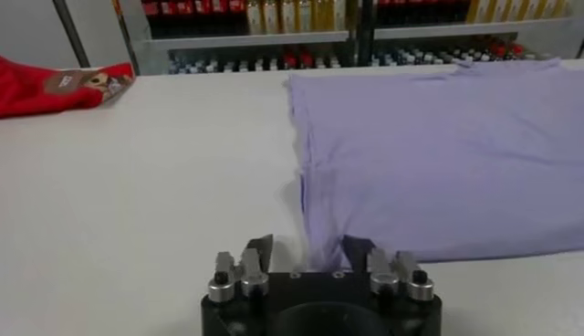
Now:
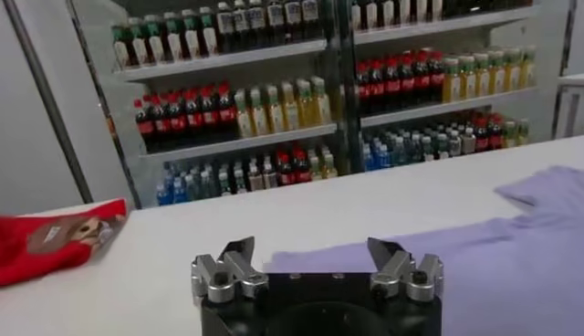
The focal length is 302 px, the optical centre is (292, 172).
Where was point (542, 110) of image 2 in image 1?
[569, 45]
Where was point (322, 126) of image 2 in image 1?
[334, 32]
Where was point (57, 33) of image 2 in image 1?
out of view
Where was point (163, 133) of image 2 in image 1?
[169, 17]
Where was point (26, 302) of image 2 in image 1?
[49, 127]
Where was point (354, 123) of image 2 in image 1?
[367, 34]
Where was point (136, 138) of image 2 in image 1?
[141, 21]
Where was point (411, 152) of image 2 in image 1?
hidden
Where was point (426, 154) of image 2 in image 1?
hidden
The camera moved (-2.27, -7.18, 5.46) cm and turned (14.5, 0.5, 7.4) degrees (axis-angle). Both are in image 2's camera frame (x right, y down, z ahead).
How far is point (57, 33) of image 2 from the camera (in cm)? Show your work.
Same point in image 1: out of view, so can't triangulate
Depth ≈ 167.2 cm
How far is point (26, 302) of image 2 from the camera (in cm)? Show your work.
Same point in image 1: (49, 127)
Lens distortion: small
With the camera's turn undone = (49, 127) rotated by (-14.5, -0.5, -7.4) degrees = (44, 236)
Parallax in y = 236 - 302 = -66 px
Pixels from centre = 236 - 172 = 64 px
Depth = (focal length · move down - pixels from centre · move ahead) / parallax = (302 · (-7.18) - 64 · 5.46) / (-66) = (-2168.36 - 349.44) / (-66) = -2517.8 / (-66) = 38.1 cm
